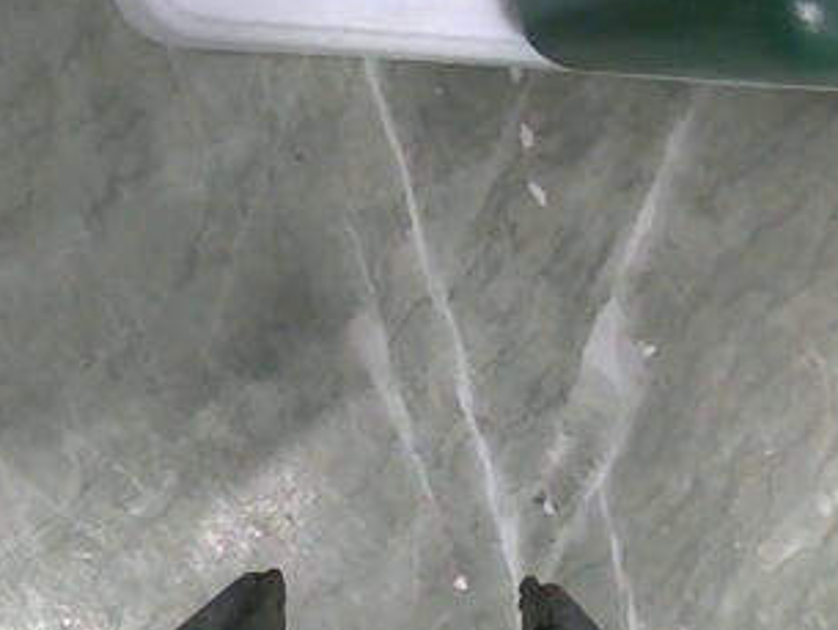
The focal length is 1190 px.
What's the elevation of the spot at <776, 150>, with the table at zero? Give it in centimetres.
Its height is 0.0 cm.

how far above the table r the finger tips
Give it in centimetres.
I'd estimate 4.8 cm.

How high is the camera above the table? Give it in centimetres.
The camera is at 17.7 cm.

